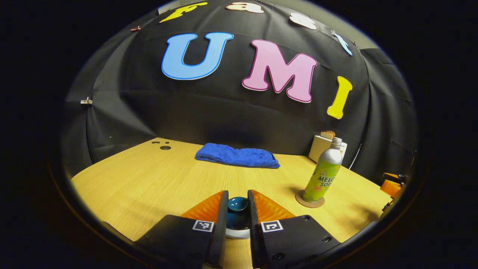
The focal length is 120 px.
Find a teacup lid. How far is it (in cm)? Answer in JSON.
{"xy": [237, 204], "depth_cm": 11.0}
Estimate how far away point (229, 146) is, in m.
0.57
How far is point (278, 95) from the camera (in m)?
0.48
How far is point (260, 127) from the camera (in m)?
0.54
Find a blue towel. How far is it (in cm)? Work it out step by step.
Pixel: (237, 155)
Opposite edges: (197, 151), (277, 161)
Size in the image = sqrt((277 - 197)^2 + (161 - 151)^2) = 81 px
True size: about 32.3 cm
Distance = focal length * true size / size in the image = 120 * 32.3 / 81 = 47.9 cm
